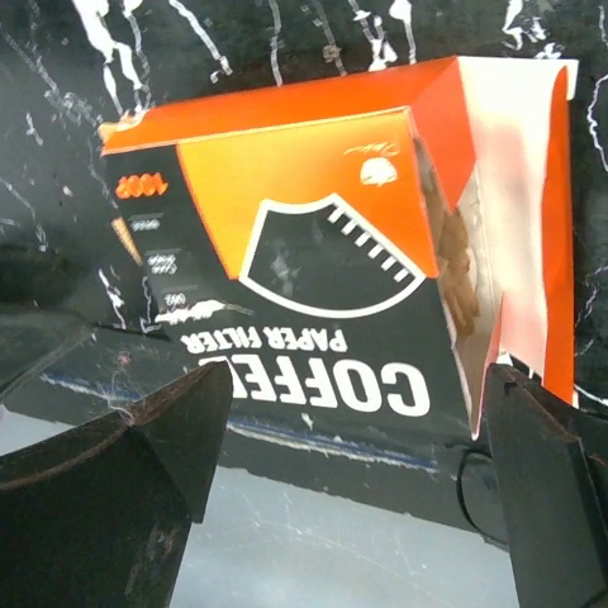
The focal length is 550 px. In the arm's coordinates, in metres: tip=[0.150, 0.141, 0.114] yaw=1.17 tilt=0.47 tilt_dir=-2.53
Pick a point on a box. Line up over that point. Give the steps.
Box: at (342, 203)
Spot straight below the gripper: (416, 280)
Gap right in the image: about -0.027 m
Gap up in the image: about 0.025 m
Image right, in the arm's axes = (cos(yaw), sin(yaw)) = (cos(1.17), sin(1.17)) = (0.390, 0.921)
Image up, in the arm's axes = (-sin(yaw), cos(yaw)) = (-0.921, 0.390)
Move = gap right * image right + gap up * image up = -0.027 * (0.390, 0.921) + 0.025 * (-0.921, 0.390) = (-0.034, -0.015) m
Goal = tip + move = (0.150, 0.141) + (-0.034, -0.015) = (0.116, 0.126) m
Distance to move = sqrt((-0.034)^2 + (-0.015)^2) = 0.037 m
Lined up to begin with (within 0.02 m)? 0.037 >= 0.02, so no
